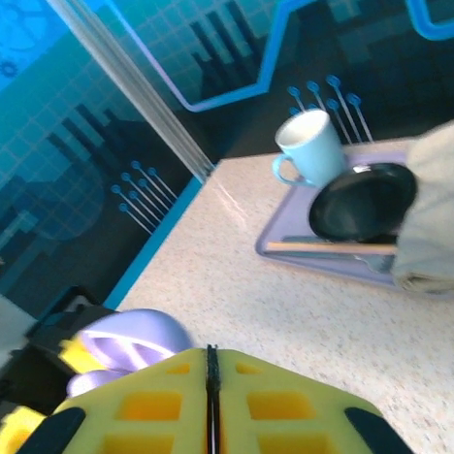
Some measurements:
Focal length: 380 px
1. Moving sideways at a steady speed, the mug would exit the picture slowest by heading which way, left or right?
Left.
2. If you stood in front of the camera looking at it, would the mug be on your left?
Yes.
